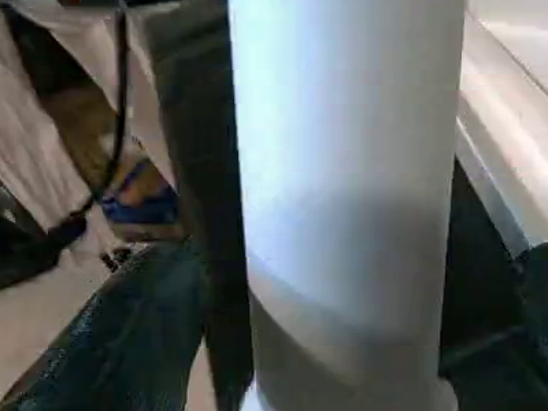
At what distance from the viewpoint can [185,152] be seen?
0.404 metres

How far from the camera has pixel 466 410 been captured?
0.623ft

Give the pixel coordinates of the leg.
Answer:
(347, 203)

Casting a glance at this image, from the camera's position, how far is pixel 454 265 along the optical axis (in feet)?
0.801

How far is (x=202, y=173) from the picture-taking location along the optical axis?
374 millimetres

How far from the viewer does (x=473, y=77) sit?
0.326 m

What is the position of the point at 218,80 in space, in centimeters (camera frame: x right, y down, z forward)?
(-4.8, -11.0, 48.7)

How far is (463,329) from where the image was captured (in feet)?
0.713

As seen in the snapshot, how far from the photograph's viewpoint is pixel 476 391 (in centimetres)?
19.5

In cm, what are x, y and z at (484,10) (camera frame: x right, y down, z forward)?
(15.9, -14.9, 39.8)

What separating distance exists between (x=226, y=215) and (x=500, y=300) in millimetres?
168

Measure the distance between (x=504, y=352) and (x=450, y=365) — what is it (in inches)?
0.87

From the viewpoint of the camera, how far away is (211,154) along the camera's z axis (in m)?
0.390

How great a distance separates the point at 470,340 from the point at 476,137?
116mm
